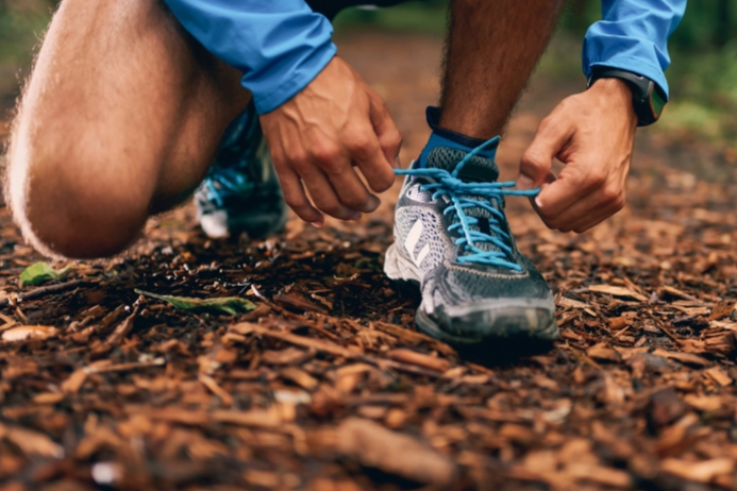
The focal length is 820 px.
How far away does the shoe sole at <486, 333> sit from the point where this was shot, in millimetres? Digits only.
589
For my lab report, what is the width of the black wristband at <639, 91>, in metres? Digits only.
0.03
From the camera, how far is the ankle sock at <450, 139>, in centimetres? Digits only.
71
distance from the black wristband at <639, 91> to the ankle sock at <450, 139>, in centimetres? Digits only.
17
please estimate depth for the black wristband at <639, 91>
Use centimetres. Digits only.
68
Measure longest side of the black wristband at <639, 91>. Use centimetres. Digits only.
7
